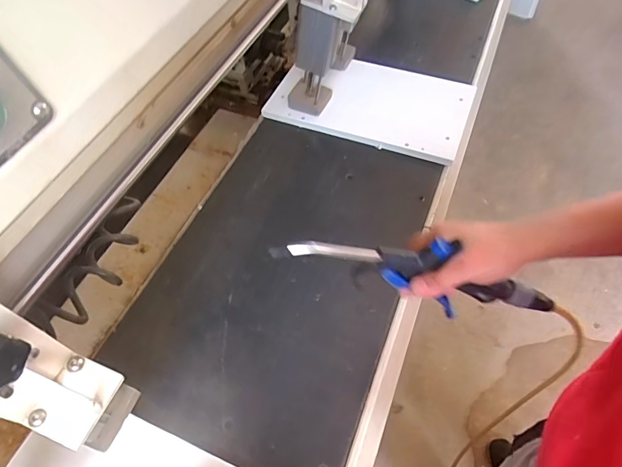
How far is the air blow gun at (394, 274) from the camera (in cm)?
41.8
